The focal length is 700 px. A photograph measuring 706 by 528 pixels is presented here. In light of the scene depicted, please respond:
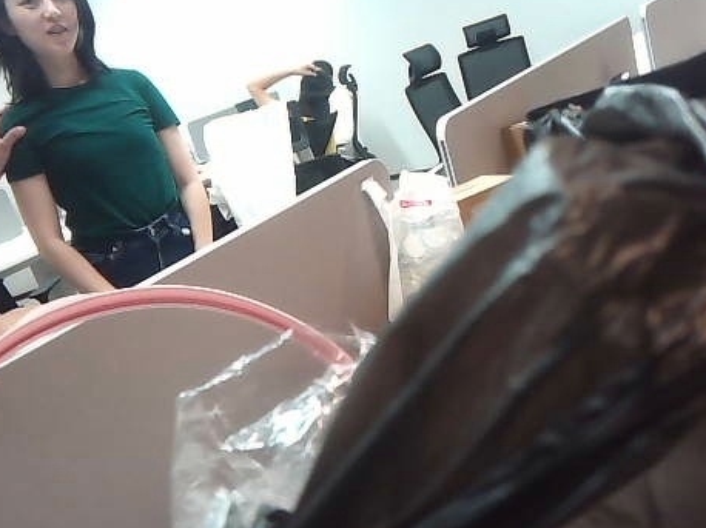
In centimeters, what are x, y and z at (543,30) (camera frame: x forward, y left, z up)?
(439.1, -117.2, 145.0)

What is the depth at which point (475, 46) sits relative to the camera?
4390mm

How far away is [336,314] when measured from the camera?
932 millimetres

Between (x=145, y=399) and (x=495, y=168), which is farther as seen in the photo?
(x=495, y=168)

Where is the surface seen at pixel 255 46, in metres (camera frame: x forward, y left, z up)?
(5.353, 0.757, 1.683)

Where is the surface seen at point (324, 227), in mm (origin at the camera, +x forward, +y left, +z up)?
(921, 38, 49)

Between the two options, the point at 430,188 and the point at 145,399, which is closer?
the point at 145,399

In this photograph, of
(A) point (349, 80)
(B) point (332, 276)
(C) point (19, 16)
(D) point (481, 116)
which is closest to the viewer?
(B) point (332, 276)

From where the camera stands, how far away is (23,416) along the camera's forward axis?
584 millimetres

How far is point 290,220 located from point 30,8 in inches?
38.07

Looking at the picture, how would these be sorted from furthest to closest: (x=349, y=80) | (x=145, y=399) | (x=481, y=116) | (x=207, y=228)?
(x=349, y=80), (x=207, y=228), (x=481, y=116), (x=145, y=399)

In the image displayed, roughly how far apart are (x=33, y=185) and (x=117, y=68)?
1.154 feet

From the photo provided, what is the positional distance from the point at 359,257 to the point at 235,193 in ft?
3.365

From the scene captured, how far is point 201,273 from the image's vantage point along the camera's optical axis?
0.753m

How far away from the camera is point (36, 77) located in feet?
5.021

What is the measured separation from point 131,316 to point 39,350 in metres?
0.098

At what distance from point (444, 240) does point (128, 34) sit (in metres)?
4.706

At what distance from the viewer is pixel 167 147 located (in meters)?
1.676

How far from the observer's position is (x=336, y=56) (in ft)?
16.799

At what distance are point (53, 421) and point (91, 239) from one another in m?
1.029

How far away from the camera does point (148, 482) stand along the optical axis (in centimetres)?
68.4

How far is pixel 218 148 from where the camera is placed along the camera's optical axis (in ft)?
6.354

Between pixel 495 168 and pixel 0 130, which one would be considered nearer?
pixel 495 168
